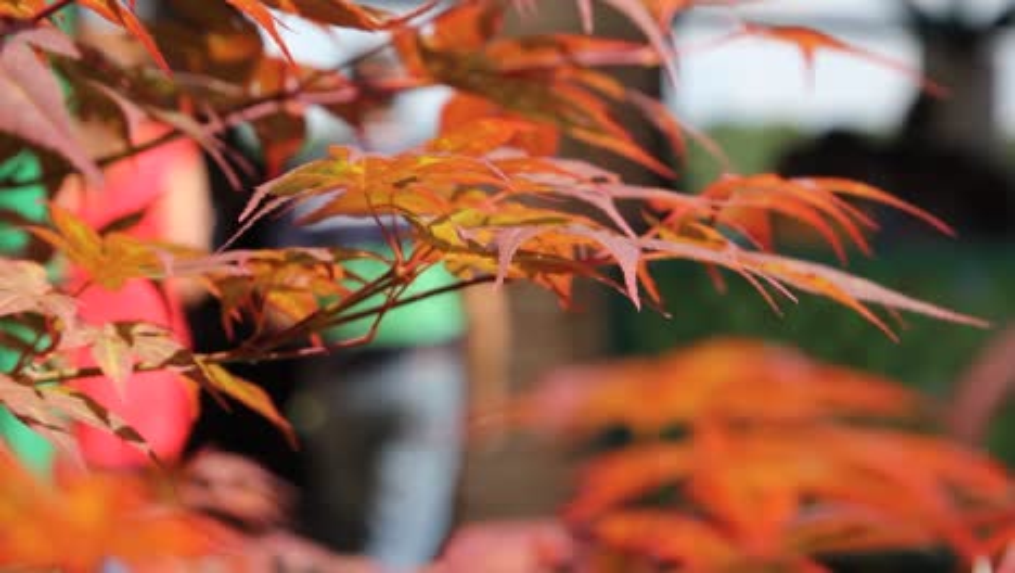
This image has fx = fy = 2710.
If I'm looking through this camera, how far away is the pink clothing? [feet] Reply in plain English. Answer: In this image, the depth of the pink clothing is roughly 14.9 feet.
